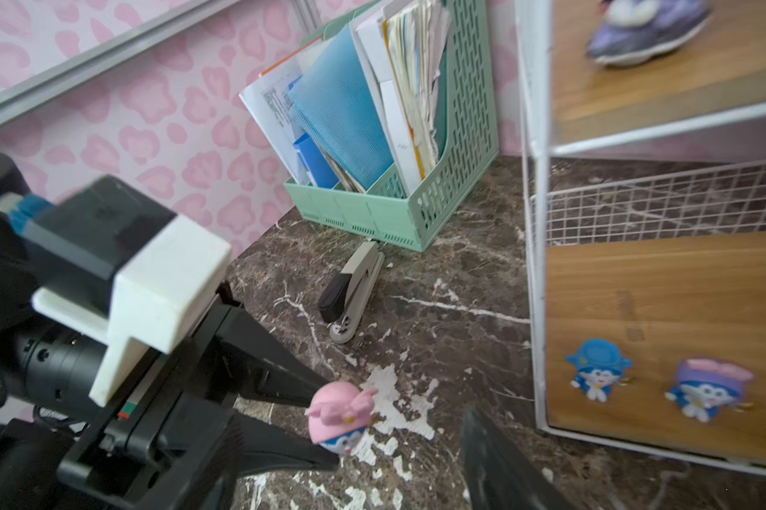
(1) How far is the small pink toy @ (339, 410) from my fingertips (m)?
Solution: Measured from the fingertips, the small pink toy @ (339, 410) is 0.035 meters away.
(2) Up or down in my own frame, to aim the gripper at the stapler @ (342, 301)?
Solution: To aim directly at the stapler @ (342, 301), the end effector must shift, in its own frame, down.
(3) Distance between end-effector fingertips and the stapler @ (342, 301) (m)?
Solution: The stapler @ (342, 301) lies roughly 0.284 meters from the fingertips.
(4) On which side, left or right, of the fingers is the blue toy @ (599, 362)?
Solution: To grasp the blue toy @ (599, 362), the jaws have to slide right.
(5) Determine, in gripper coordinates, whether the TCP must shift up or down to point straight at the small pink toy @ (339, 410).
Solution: In the gripper's frame, pointing straight at the small pink toy @ (339, 410) requires the gripper to move down.
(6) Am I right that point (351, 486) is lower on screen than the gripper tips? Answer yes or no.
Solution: Yes.
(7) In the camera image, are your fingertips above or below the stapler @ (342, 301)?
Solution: In the camera image, the fingertips are below the stapler @ (342, 301).
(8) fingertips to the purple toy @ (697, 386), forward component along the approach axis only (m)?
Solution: The fingertips would come level with the purple toy @ (697, 386) after a forward move of 0.076 meters.
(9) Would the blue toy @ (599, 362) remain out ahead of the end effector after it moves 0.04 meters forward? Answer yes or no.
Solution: Yes.
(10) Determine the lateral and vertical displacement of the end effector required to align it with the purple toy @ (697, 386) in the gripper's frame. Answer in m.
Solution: The alignment correction needed for the purple toy @ (697, 386) in the gripper's own frame is 0.223 meters right and 0.068 meters down.
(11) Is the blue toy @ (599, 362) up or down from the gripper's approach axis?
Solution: In the tool frame, the vertical direction toward the blue toy @ (599, 362) is down.
